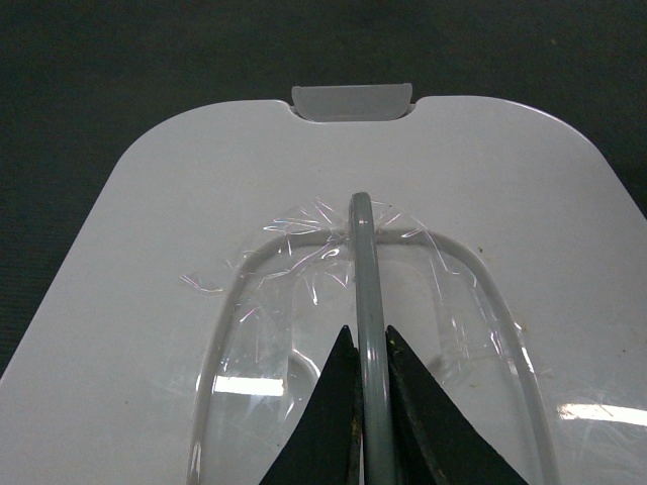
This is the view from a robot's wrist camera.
<question>Measure the straight-line distance from the white lid at (152, 283) to the spot at pixel (603, 328). (in cm) Write numbers in words.</question>
<answer>fifteen centimetres</answer>
<question>Which is closer to the camera if you compare the spot at pixel (436, 259) and the spot at pixel (273, 162)?</question>
<answer>the spot at pixel (436, 259)</answer>
<question>What's the distance to the white lid at (152, 283) from the camera position? (in cm) Write numbers in words.</question>
<answer>fifteen centimetres</answer>
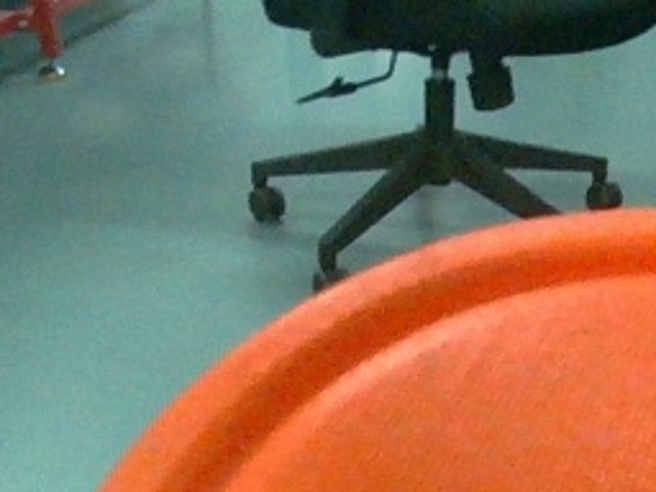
<question>Measure the straight-line distance from the spot at pixel (534, 424) to the spot at pixel (313, 280). (in cm) Write numbers in words.</question>
<answer>one hundred forty-four centimetres</answer>
<question>Which is closer to the camera if you compare the spot at pixel (534, 424) and the spot at pixel (298, 275)?</question>
<answer>the spot at pixel (534, 424)</answer>
<question>What's the distance to the spot at pixel (593, 436) from the camera position? (in cm) Write numbers in words.</question>
<answer>ten centimetres</answer>
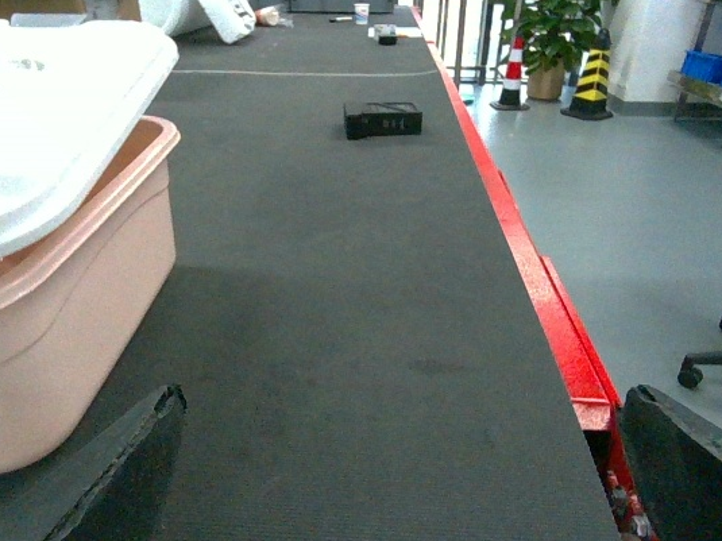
<question>Measure the straight-line distance from the box at (29, 336) to the spot at pixel (672, 389). (in cm) Write numbers in words.</question>
<answer>one hundred sixty-two centimetres</answer>
<question>Which is closer to the camera if you compare the spot at pixel (118, 283) and the box at (29, 336)?</question>
<answer>the box at (29, 336)</answer>
<question>What's the distance to the spot at pixel (262, 534) from the camera position? (in cm) Write numbers in words.</question>
<answer>thirty centimetres</answer>
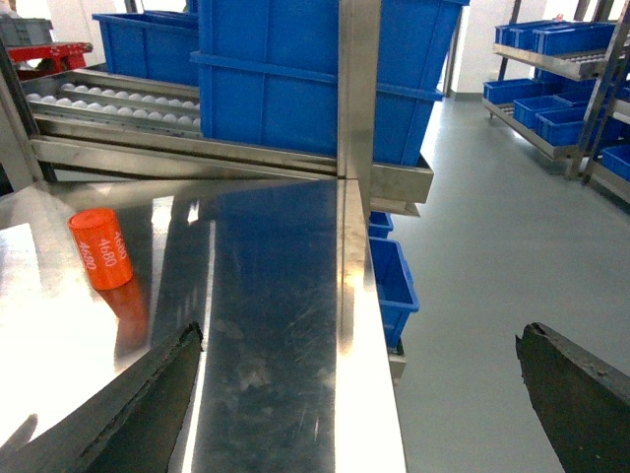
<question>Measure the straight-line distance from the capacitor at (101, 249) to the spot at pixel (292, 134). (in cm) Write numbers in words.</question>
<answer>forty-seven centimetres</answer>
<question>Which is closer to the camera if you compare the capacitor at (101, 249) and the spot at pixel (292, 134)?</question>
<answer>the capacitor at (101, 249)</answer>
<question>What's the distance to the spot at pixel (358, 100) from the camera position? (in cm) Write numbers in words.</question>
<answer>sixty-six centimetres</answer>
